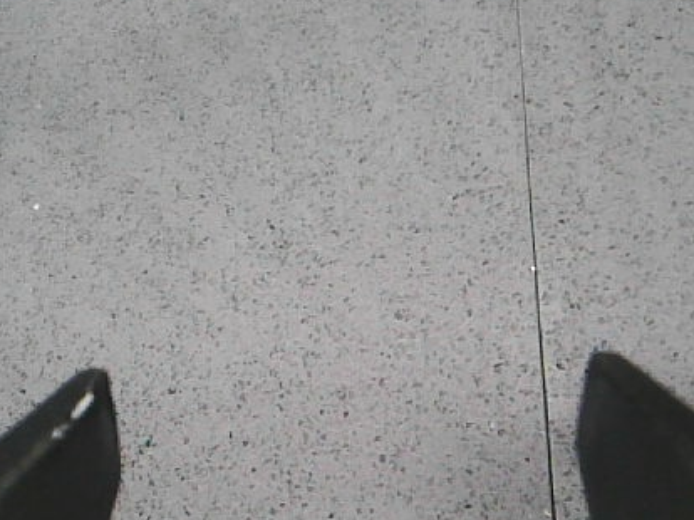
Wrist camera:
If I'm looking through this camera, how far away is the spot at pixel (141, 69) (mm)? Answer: Roughly 458 mm
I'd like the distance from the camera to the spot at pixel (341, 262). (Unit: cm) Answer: Roughly 36.6 cm
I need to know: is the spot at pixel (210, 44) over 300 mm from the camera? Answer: Yes
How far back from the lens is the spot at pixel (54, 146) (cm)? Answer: Roughly 45.4 cm
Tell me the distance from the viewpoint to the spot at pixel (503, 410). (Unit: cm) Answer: Roughly 31.8 cm
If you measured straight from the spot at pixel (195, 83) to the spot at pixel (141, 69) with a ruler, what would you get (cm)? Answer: Roughly 3.9 cm
